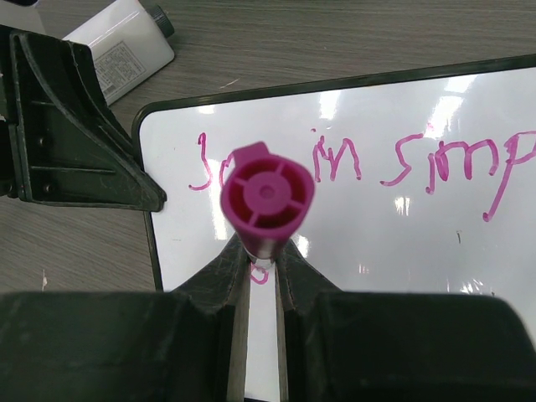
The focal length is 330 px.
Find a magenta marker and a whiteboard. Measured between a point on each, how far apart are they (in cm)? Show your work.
Magenta marker: pixel (269, 190), depth ≈ 6.0 cm
Whiteboard: pixel (417, 157), depth ≈ 16.4 cm
Gap in the image plane ≈ 7.7 cm
Depth gap = 16.4 − 6.0 = 10.4 cm
Total distance = √(gap in the image plane² + depth gap²) = √(7.7² + 10.4²) = 12.9 cm
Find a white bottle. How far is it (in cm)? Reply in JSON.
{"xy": [126, 35], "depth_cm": 35.6}
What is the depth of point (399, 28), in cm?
34.0
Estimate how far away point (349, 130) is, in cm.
17.0
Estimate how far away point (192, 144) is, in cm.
19.8
